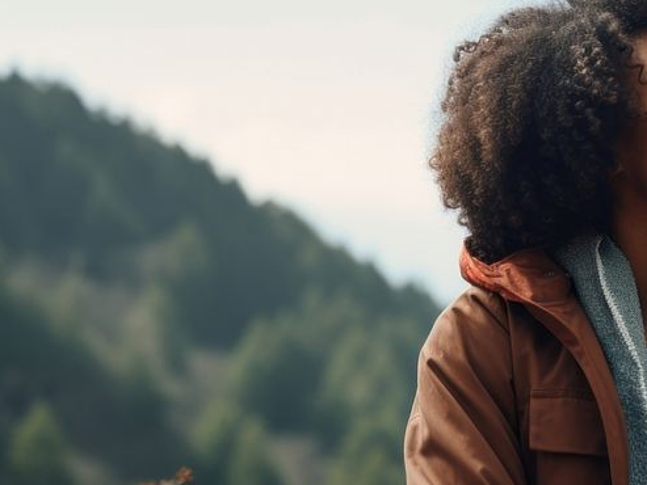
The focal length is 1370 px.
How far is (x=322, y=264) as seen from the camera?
155 feet

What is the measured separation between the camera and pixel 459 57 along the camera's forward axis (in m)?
2.52

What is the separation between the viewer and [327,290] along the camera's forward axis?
4625 cm

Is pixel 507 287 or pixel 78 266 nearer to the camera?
pixel 507 287

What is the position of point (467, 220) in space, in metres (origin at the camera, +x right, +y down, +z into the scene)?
(0.26, -0.04, 2.45)

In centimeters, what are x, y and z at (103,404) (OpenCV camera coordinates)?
(-597, 440, 3782)

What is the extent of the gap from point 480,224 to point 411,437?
1.36 ft

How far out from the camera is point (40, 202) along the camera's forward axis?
45043mm

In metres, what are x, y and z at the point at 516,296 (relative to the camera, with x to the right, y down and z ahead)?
(0.31, 0.09, 2.18)

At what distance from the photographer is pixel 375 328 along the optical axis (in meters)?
45.5

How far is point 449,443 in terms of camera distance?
2.08 meters

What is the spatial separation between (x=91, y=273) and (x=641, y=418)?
42.5 metres

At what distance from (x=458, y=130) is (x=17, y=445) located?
100 feet

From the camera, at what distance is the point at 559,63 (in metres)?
2.33

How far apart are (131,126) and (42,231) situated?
569 cm

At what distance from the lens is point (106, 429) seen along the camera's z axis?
3726cm

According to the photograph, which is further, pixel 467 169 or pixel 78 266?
pixel 78 266

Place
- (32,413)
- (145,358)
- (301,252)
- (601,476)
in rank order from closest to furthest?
(601,476), (32,413), (145,358), (301,252)

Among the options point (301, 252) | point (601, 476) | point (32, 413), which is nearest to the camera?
point (601, 476)

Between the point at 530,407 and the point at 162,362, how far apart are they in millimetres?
38922

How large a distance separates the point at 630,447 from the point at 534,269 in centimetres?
35

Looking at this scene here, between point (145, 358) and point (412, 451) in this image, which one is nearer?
point (412, 451)

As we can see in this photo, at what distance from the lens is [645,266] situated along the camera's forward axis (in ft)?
7.59
